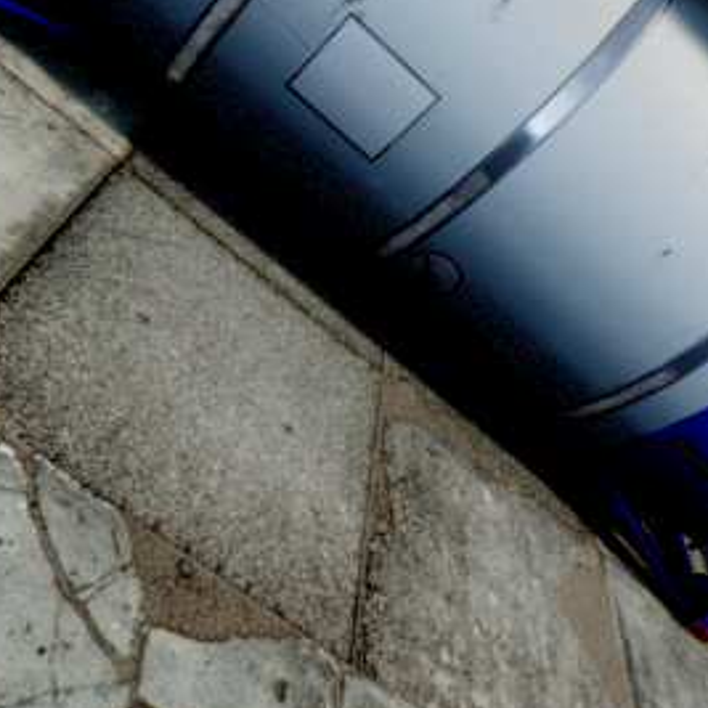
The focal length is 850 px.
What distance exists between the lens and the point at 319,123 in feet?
14.2

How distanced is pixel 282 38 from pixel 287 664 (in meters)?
2.81

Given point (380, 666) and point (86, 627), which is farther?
point (380, 666)

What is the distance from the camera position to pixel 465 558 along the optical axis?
4.62 metres

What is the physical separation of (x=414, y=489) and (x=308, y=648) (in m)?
1.39

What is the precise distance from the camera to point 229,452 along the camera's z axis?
3799mm

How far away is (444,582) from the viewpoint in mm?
4353

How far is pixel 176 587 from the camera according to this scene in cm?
317

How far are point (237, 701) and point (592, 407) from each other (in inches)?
119

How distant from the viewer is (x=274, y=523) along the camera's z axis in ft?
12.3

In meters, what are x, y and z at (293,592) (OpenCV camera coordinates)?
(-0.25, 0.96, 3.57)

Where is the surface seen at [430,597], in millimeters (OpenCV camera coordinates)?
(367, 1151, 4203)

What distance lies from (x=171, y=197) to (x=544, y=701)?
3.26 metres

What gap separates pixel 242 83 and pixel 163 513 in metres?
2.23

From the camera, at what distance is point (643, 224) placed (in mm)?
4394

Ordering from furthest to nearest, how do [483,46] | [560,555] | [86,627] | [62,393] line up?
[560,555]
[483,46]
[62,393]
[86,627]

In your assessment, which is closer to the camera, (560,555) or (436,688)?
(436,688)

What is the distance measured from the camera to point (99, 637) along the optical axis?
283 cm

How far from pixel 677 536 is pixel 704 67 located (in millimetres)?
3877

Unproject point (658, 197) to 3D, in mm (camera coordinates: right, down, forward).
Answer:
(1565, -817, 4320)

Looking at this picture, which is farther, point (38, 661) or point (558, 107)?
point (558, 107)

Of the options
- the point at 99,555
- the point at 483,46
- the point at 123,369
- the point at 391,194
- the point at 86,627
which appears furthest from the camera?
the point at 391,194

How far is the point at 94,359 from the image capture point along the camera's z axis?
3547 millimetres
